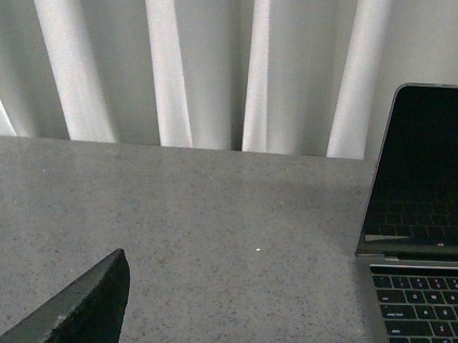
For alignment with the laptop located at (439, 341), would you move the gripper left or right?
Right

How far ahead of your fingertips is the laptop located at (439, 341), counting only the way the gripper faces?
178 millimetres

